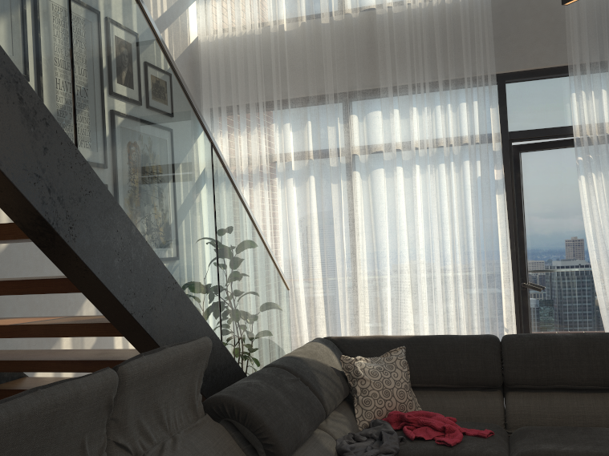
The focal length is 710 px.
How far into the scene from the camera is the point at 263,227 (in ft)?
18.8

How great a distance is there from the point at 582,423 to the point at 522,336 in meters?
0.52

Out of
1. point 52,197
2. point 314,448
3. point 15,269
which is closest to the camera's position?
point 52,197

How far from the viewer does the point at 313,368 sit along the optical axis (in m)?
3.30

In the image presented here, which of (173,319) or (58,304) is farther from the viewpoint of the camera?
(58,304)

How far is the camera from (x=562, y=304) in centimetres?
548

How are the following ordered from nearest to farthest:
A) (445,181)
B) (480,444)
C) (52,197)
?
(52,197)
(480,444)
(445,181)

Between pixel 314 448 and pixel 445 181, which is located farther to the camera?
pixel 445 181

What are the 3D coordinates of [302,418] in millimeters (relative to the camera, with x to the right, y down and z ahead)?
(-10, 738, 2744)

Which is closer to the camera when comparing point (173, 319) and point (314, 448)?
point (173, 319)

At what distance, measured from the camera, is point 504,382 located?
11.7ft

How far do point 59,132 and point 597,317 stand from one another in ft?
15.0

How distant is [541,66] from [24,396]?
469cm

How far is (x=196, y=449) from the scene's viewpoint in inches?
87.2

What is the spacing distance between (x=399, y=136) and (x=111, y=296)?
12.2 ft

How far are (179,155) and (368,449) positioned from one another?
4.69 ft

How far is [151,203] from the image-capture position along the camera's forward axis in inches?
99.0

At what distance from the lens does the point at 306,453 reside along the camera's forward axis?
271cm

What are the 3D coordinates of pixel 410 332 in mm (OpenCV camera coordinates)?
(803, 799, 5442)

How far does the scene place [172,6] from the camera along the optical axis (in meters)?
5.51

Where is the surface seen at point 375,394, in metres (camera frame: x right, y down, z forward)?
(0.34, 0.81, 3.45)

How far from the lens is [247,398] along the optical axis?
255 centimetres

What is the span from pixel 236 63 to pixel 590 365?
141 inches
